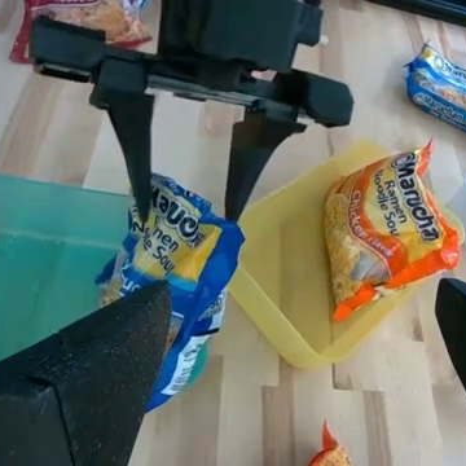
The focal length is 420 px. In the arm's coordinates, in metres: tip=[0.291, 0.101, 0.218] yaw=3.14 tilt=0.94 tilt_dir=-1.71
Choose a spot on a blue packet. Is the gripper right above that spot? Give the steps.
Blue packet: pixel (174, 264)
Spot straight below the gripper: (230, 425)
Error right in the picture ≈ -0.045 m
Error up in the picture ≈ 0.064 m
Picture right, in the arm's axes = (cos(yaw), sin(yaw)) = (cos(3.14), sin(3.14)) = (-1.000, 0.002)
Picture up, in the arm's axes = (-sin(yaw), cos(yaw)) = (-0.002, -1.000)
Move = error right × picture right + error up × picture up = -0.045 × (-1.000, 0.002) + 0.064 × (-0.002, -1.000) = (0.045, -0.064) m
Target = tip + move = (0.291, 0.101) + (0.045, -0.064) = (0.336, 0.037) m
Distance to move = √(0.045² + (-0.064)²) = 0.078 m
Lined up (within 0.02 m)? 0.078 ≥ 0.02, so no
